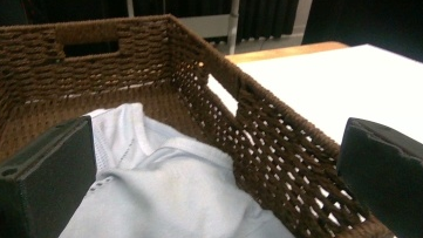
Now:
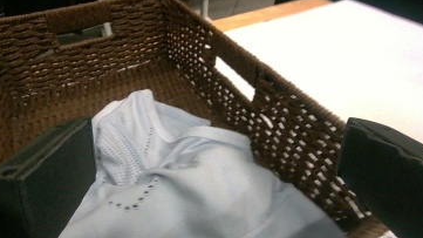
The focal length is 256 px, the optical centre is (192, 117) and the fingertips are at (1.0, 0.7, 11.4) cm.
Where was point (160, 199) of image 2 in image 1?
[105, 200]
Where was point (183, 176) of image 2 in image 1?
[136, 178]
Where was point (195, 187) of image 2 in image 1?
[146, 190]
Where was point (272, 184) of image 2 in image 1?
[246, 207]
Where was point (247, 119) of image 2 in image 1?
[233, 137]
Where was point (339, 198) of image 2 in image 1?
[317, 227]
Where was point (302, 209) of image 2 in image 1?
out of view
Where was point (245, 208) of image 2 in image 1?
[203, 224]
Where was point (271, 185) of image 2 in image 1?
[244, 208]
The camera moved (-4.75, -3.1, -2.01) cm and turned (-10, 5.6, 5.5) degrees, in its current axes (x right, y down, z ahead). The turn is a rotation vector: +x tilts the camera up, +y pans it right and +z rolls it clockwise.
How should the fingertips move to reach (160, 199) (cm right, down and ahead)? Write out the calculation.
Match in image 1: (105, 200)
Lens distortion: small
Corrected for the turn = (105, 200) rotated by (10, -5.6, -5.5) degrees = (87, 164)
Parallax in x = 87 - 160 = -73 px
Pixels from centre = 87 - 192 = -105 px
Depth = (focal length × move right - pixels from centre × move ahead) / parallax = (256 × (-4.75) - (-105) × (-2.01)) / (-73) = (-1216 - 211.05) / (-73) = -1427.05 / (-73) = 19.5 cm
Right of the camera = (x - centre x) × depth / focal length = (160 - 192) × 19.5 / 256 = -2.4 cm
Down from the camera = (y - centre y) × depth / focal length = (199 - 117) × 19.5 / 256 = 6.2 cm
Offset = (right, down, depth) - fingertips = (-2.4, 6.2, 19.5) - (1.0, 0.7, 11.4) = (-3.4, 5.5, 8.1) cm
Would closing now pinch that exact spot? no
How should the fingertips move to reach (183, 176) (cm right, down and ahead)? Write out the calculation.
Match in image 1: (136, 178)
Lens distortion: small
Corrected for the turn = (136, 178) rotated by (10, -5.6, -5.5) degrees = (115, 139)
Parallax in x = 115 - 183 = -68 px
Pixels from centre = 115 - 192 = -77 px
Depth = (focal length × move right - pixels from centre × move ahead) / parallax = (256 × (-4.75) - (-77) × (-2.01)) / (-68) = (-1216 - 154.77) / (-68) = -1370.77 / (-68) = 20.2 cm
Right of the camera = (x - centre x) × depth / focal length = (183 - 192) × 20.2 / 256 = -0.7 cm
Down from the camera = (y - centre y) × depth / focal length = (176 - 117) × 20.2 / 256 = 4.7 cm
Offset = (right, down, depth) - fingertips = (-0.7, 4.7, 20.2) - (1.0, 0.7, 11.4) = (-1.7, 4.0, 8.8) cm
Would closing now pinch that exact spot? no
